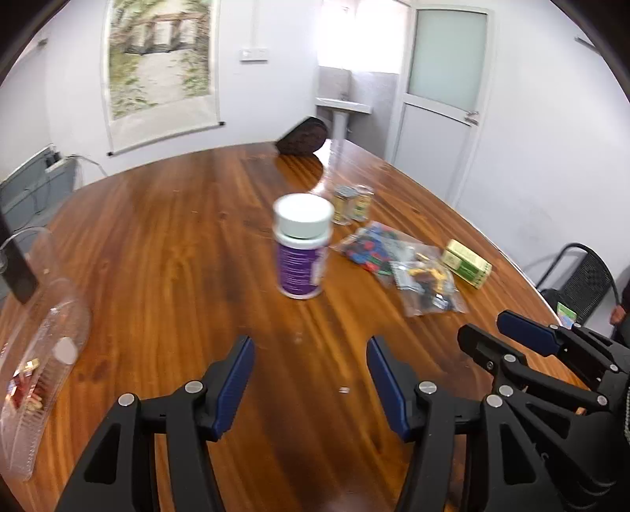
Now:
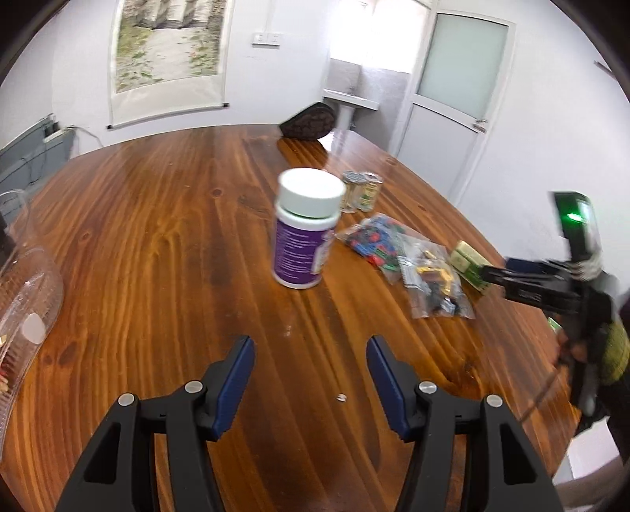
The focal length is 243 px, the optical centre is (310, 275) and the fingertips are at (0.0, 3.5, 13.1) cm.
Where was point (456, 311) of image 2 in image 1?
[449, 306]
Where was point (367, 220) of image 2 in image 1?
[362, 230]
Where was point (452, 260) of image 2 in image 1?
[444, 259]
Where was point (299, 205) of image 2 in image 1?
[293, 229]
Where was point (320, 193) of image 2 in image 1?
[311, 217]
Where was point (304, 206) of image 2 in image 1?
[298, 230]
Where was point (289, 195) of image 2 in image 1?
[284, 221]
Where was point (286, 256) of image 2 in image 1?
[288, 272]
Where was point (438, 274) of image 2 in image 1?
[430, 274]
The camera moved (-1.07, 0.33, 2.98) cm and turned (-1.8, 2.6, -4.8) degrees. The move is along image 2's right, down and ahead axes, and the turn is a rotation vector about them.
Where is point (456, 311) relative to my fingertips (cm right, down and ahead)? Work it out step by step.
Match in image 1: (449, 306)
Lens distortion: too large to triangulate
Depth by eye ≈ 22.5 cm
Right of the camera ≈ 15.7 cm
Down from the camera ≈ 3.8 cm
Offset = (right, down, depth) - fingertips = (15.7, 3.8, 22.5) - (0.0, 3.5, 13.1) = (15.7, 0.3, 9.4) cm
Between the fingers? no
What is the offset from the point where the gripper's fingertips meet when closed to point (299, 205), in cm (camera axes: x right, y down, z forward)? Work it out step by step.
Match in image 1: (293, 229)
Lens distortion: too large to triangulate
Depth by eye ≈ 15.7 cm
Right of the camera ≈ -0.8 cm
Down from the camera ≈ -4.7 cm
Offset = (right, down, depth) - fingertips = (-0.8, -4.7, 15.7) - (0.0, 3.5, 13.1) = (-0.8, -8.2, 2.6) cm
Between the fingers? no
